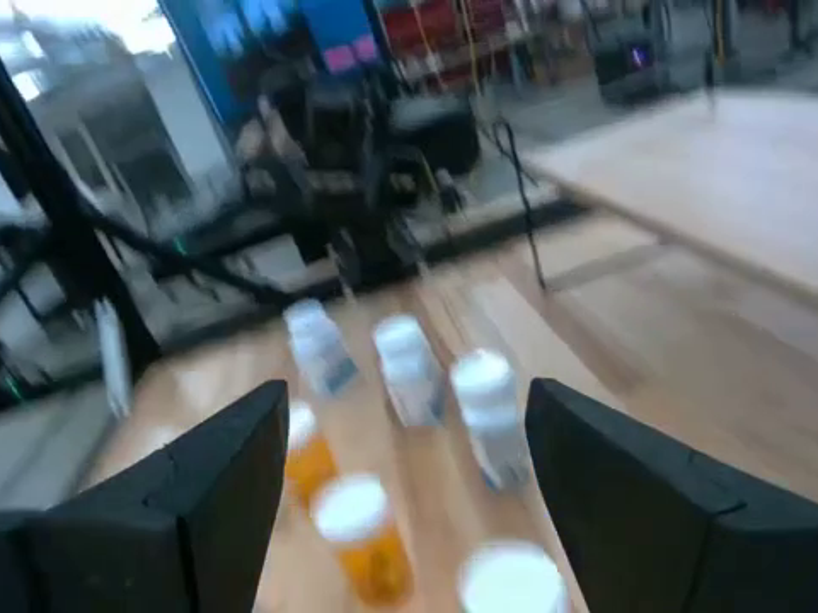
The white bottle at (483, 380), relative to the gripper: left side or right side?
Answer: right
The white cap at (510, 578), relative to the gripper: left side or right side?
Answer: right
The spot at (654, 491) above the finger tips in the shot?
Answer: no
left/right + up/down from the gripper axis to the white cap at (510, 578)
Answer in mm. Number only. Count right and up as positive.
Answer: 55, -141
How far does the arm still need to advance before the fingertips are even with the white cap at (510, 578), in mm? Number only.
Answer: 92
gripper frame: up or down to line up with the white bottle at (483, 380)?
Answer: down
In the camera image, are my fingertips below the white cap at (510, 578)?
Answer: no
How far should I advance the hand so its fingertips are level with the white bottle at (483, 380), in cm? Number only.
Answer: 21.9
